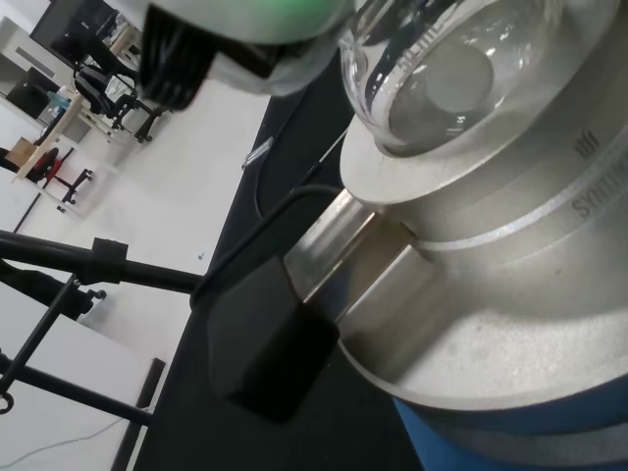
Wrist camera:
What's the distance between the spot at (489, 401) and the spot at (485, 263)? I need it in cm. Round it.
=> 3
Report the depth value at the spot at (485, 263). I need it in cm. Round it.
=> 13
Of the two, the spot at (571, 351) and the spot at (252, 232), which is closest to the camera?
=> spot at (571, 351)
So how far is the spot at (167, 350) from the spot at (312, 310)? I need it in cm. Round it.
=> 238
Which sits closer to the camera, the spot at (489, 401) or the spot at (167, 350), in this frame?
=> spot at (489, 401)
